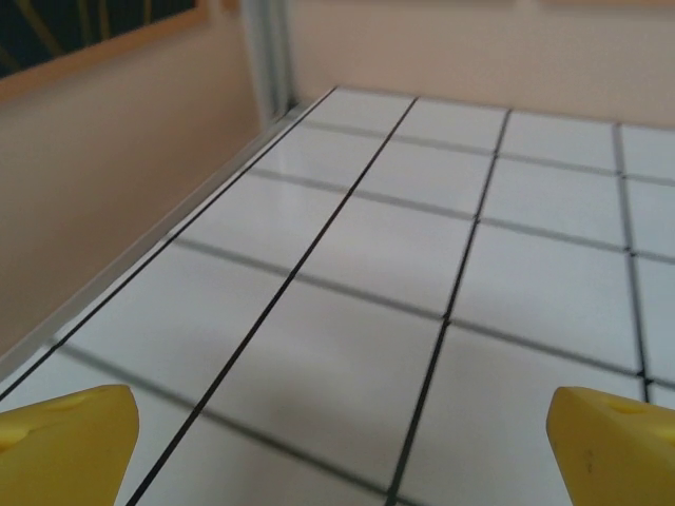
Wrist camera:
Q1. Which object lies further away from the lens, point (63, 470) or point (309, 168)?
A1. Point (309, 168).

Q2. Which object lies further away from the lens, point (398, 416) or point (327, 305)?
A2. Point (327, 305).

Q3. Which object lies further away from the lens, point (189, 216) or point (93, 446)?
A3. Point (189, 216).

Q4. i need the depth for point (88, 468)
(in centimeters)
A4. 7.7 cm.

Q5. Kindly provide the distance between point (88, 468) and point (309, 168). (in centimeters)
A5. 31.6 cm.

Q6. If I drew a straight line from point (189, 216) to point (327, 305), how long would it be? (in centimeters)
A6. 14.3 cm.

